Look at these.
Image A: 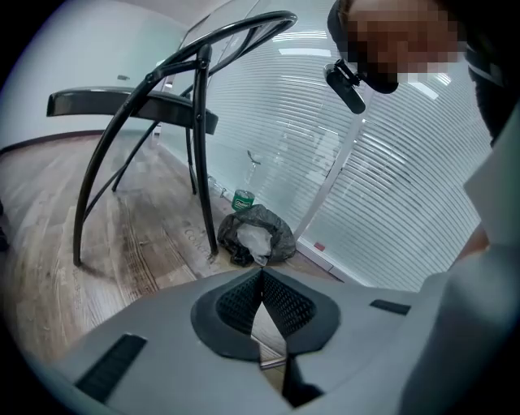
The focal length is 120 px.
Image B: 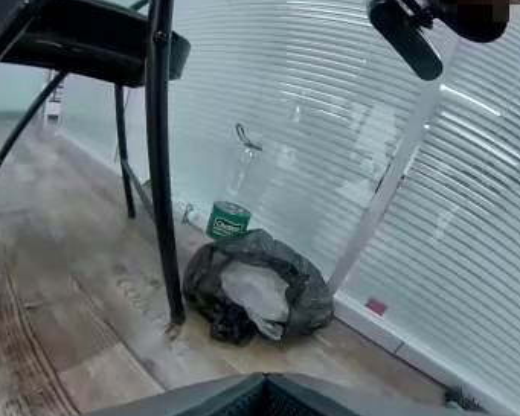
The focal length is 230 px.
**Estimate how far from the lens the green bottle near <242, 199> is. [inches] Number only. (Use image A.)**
20

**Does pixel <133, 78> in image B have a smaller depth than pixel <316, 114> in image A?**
Yes

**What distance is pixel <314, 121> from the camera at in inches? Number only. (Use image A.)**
18

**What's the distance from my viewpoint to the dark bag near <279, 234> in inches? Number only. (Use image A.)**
18

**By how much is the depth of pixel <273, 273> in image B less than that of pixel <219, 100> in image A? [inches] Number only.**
11

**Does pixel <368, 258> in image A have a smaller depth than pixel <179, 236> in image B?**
Yes

